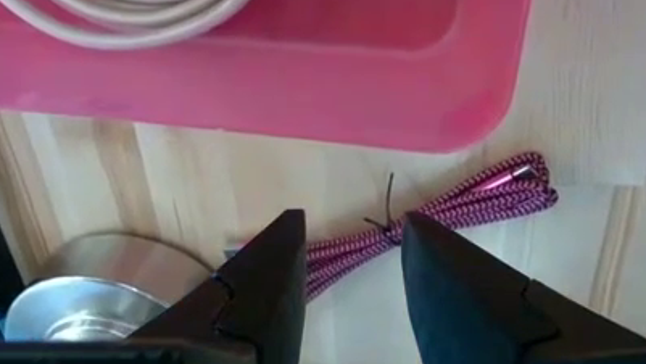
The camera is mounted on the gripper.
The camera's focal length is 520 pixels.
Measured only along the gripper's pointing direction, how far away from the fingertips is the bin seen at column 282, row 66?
0.108 m

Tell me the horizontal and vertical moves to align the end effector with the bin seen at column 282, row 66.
0.024 m to the left and 0.016 m up

